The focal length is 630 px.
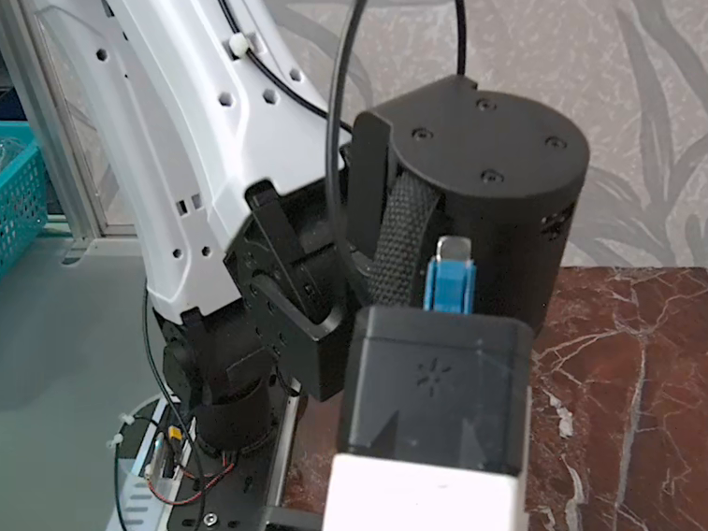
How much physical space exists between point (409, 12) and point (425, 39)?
29mm

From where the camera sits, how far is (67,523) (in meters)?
0.481

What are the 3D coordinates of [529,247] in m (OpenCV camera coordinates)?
(0.050, -0.004, 0.178)

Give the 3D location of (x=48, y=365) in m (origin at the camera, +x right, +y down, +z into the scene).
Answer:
(-0.298, 0.096, 0.625)

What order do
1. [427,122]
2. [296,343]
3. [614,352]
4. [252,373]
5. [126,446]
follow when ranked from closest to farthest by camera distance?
1. [427,122]
2. [296,343]
3. [252,373]
4. [126,446]
5. [614,352]

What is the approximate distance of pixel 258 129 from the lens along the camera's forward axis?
0.933 ft

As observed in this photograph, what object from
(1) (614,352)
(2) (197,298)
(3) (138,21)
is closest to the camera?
(3) (138,21)

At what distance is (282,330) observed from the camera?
0.899 ft

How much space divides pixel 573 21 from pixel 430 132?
20.85 inches

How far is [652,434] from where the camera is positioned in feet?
1.682

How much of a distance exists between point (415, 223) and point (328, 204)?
2.99 inches

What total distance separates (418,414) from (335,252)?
163 mm

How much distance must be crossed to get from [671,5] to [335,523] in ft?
2.212

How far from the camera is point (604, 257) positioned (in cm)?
77.9

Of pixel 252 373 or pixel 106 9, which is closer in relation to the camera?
pixel 106 9

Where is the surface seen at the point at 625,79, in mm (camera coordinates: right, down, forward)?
(282, -173, 673)

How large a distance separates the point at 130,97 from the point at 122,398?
0.301m

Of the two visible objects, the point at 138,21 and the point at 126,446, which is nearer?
the point at 138,21

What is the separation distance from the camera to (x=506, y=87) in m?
0.691

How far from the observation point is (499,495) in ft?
0.307

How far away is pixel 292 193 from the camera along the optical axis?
0.282 meters

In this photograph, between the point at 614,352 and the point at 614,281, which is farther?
the point at 614,281

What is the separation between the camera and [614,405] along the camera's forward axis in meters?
0.541
